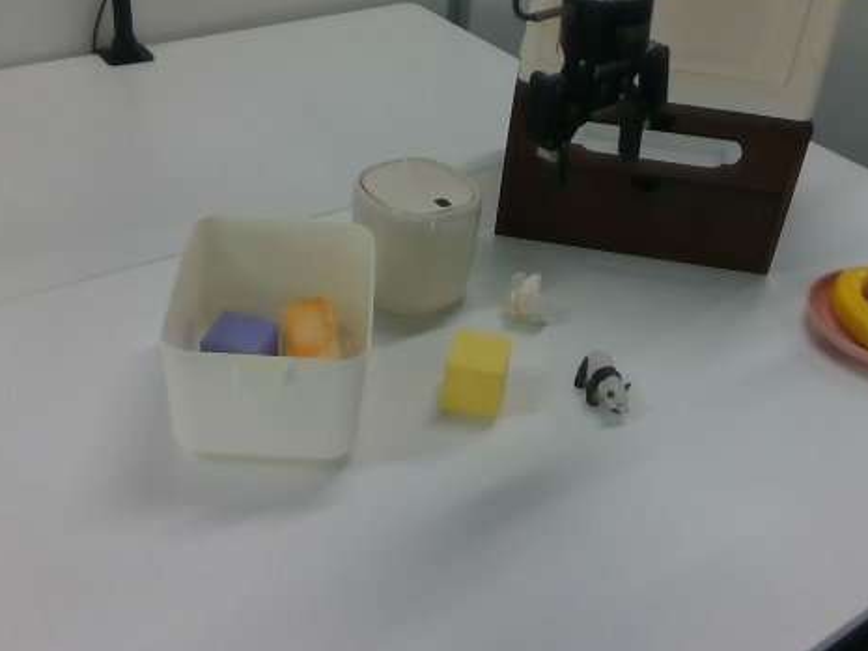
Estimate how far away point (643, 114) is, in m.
1.017
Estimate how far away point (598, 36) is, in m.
0.923
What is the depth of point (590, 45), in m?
0.930
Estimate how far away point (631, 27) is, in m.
0.921
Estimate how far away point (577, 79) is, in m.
0.948
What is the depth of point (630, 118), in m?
1.031
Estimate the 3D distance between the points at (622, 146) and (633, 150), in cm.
1.4
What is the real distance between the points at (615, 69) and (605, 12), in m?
0.070
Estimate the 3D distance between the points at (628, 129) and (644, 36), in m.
0.120
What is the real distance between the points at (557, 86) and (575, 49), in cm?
3.7
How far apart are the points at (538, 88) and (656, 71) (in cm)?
12.8
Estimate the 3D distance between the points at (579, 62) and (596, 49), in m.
0.020
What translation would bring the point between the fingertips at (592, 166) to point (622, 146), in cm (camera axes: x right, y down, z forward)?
3.1, -2.1, 2.4
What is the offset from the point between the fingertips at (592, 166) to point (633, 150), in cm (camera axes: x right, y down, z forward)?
3.9, -1.7, 1.4
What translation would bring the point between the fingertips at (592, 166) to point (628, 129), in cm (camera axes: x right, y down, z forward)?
3.4, -3.5, 1.1
